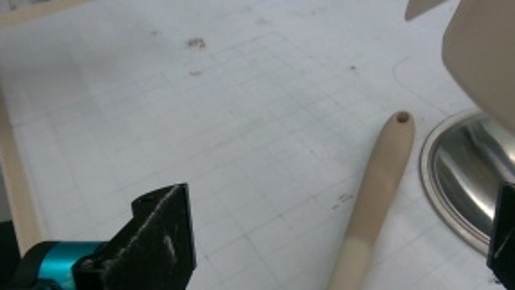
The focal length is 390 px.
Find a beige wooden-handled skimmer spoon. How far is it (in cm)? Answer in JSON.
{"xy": [357, 245], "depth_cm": 19.6}
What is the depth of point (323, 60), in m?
0.346
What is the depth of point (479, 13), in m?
0.164
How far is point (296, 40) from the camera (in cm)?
37.3
